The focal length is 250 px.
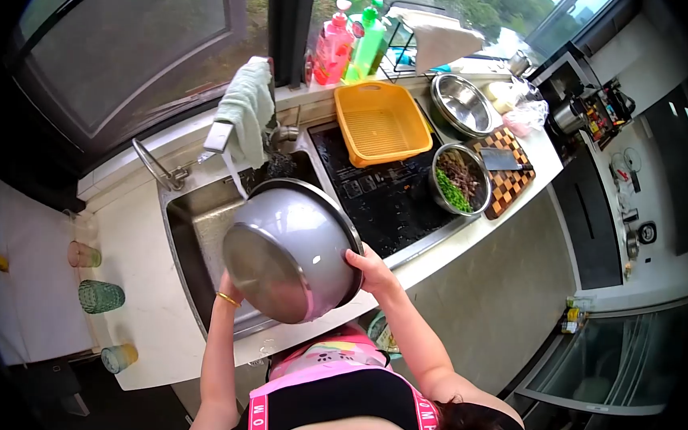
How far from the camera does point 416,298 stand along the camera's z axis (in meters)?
1.36

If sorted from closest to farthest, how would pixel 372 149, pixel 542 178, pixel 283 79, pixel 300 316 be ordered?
pixel 300 316
pixel 283 79
pixel 372 149
pixel 542 178

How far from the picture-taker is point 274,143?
60.5cm

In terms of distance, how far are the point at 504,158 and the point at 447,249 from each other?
17.71 inches

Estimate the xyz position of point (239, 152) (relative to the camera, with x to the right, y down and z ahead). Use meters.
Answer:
(-0.174, -0.103, 0.374)

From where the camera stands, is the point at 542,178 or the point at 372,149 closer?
the point at 372,149

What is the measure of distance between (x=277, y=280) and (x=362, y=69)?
2.020 ft

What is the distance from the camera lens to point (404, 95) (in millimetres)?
675

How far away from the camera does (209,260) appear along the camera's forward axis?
696 mm

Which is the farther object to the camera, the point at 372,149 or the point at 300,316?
the point at 372,149

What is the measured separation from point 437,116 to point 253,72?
2.308ft

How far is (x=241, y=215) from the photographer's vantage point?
38.2 cm

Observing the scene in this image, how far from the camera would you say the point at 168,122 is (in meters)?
0.49

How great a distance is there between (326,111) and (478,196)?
1.850ft

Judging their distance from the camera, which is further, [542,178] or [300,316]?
[542,178]

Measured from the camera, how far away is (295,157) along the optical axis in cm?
68.3

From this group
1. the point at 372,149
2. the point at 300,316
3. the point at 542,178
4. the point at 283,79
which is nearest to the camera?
the point at 300,316

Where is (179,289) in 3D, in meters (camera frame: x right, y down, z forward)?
(-0.421, 0.194, 0.507)

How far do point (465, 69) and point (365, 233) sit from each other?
804 millimetres

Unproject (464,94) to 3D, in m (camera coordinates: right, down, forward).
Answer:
(0.452, -0.444, 0.759)

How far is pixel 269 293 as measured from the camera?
14.55 inches

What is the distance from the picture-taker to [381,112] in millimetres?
743

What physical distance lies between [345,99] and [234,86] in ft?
1.50
